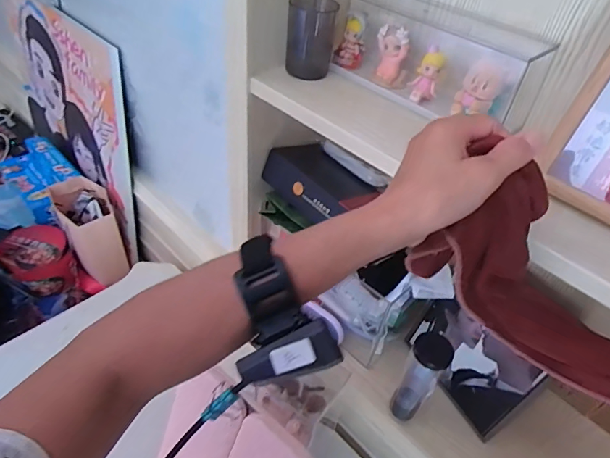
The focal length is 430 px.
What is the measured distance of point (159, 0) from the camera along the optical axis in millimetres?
707

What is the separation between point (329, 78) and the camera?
0.601 metres

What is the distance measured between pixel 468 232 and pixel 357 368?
1.495 ft

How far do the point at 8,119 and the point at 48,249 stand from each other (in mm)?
691

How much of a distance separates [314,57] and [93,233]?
70.7 centimetres

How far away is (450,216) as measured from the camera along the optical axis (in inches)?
11.72

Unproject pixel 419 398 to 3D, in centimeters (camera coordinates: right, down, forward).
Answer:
(16.6, 24.6, 62.3)

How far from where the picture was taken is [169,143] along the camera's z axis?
91.8 cm

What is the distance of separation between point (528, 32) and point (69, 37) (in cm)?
87.2

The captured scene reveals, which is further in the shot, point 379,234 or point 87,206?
point 87,206

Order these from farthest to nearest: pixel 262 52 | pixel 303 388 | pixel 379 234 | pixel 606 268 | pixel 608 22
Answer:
1. pixel 303 388
2. pixel 262 52
3. pixel 608 22
4. pixel 606 268
5. pixel 379 234

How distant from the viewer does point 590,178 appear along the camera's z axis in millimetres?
415

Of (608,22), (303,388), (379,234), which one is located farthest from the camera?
(303,388)

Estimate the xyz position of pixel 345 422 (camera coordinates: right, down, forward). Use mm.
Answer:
(66, 309, 689)

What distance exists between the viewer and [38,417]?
26.0 centimetres

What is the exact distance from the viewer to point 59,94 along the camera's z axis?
1043mm

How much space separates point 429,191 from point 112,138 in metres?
0.853

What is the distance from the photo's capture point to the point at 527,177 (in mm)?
316

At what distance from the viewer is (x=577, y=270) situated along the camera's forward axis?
1.221ft

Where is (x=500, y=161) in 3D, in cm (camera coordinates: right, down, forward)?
(13.4, -4.7, 29.6)

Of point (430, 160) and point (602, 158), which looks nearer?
point (430, 160)

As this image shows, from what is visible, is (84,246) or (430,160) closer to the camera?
(430,160)

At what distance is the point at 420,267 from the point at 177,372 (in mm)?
216
